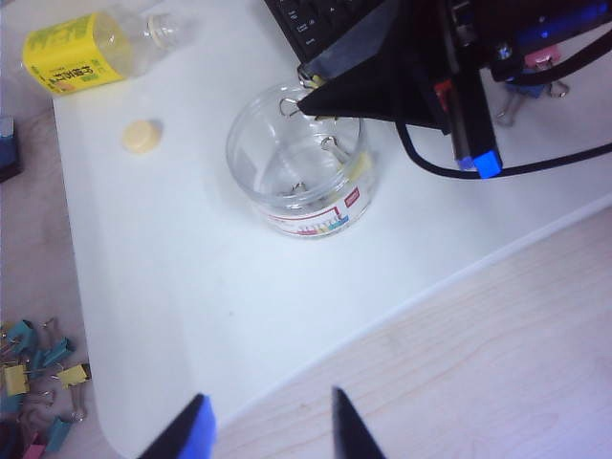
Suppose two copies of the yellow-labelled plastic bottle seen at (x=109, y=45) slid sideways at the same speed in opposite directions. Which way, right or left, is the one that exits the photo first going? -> left
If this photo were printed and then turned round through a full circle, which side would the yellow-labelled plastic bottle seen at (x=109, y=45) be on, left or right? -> left
